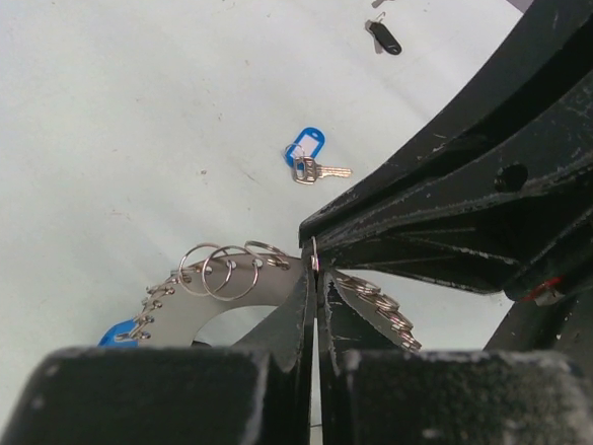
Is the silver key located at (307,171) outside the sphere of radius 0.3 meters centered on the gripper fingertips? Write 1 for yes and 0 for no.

0

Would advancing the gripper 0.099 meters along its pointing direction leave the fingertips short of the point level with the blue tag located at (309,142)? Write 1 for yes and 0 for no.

1

